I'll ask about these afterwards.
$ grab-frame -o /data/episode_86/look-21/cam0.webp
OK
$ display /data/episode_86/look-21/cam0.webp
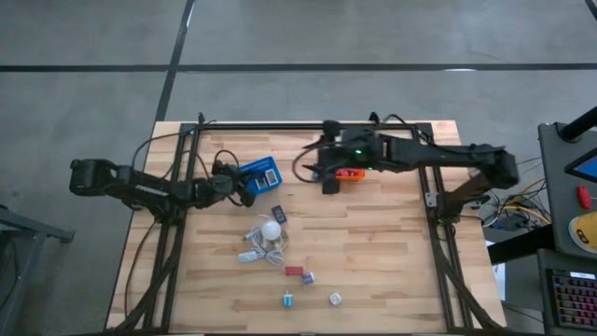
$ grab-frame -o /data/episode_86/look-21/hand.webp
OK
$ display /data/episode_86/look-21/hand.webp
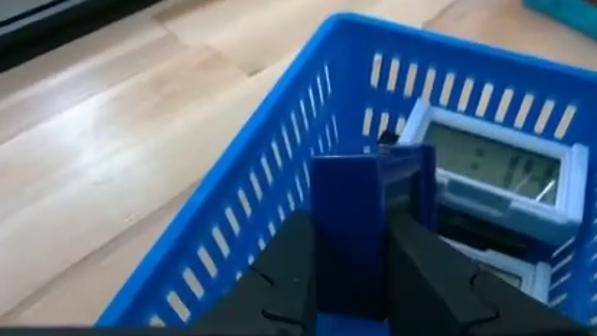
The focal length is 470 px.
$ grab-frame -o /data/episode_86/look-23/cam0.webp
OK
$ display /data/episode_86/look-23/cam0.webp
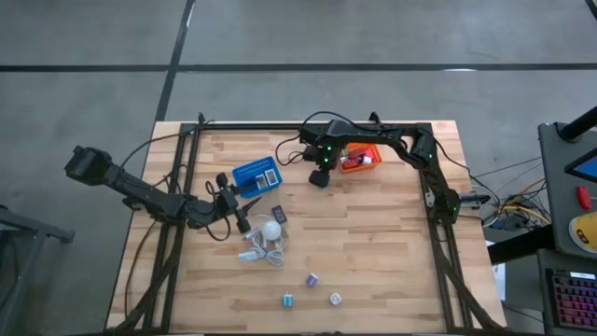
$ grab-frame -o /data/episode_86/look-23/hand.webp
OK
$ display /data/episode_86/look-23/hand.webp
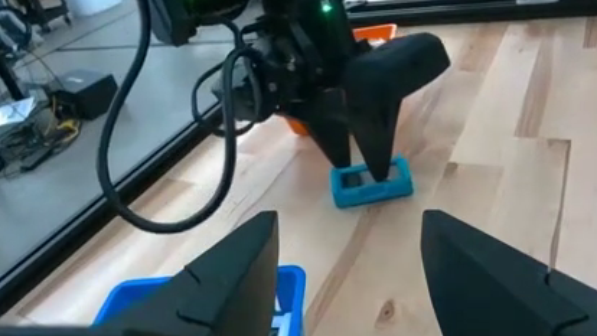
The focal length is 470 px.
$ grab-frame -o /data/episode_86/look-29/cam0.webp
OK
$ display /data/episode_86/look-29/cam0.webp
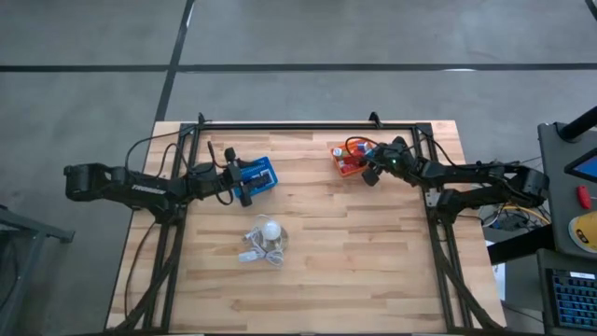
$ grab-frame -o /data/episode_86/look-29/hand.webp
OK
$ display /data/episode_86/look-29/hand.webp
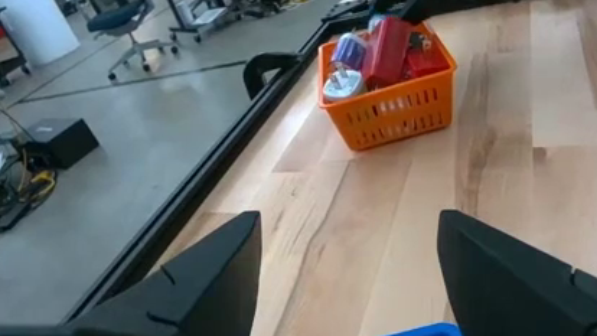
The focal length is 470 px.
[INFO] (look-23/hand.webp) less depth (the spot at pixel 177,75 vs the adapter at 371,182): The adapter at 371,182.
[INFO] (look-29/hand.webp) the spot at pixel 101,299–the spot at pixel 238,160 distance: 183mm.
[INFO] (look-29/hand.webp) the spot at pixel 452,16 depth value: 600mm.
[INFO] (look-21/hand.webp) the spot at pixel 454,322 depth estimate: 61mm.
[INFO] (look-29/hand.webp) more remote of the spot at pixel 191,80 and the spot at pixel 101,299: The spot at pixel 191,80.
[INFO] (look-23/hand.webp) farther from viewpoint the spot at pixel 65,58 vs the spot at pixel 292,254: The spot at pixel 65,58.
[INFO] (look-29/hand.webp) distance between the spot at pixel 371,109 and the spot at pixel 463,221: 288mm.
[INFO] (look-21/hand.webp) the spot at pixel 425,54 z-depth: 168mm.
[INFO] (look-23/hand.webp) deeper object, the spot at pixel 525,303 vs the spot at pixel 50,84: The spot at pixel 50,84.
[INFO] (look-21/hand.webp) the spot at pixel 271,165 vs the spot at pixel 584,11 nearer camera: The spot at pixel 271,165.
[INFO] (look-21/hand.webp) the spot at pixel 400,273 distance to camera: 83mm.
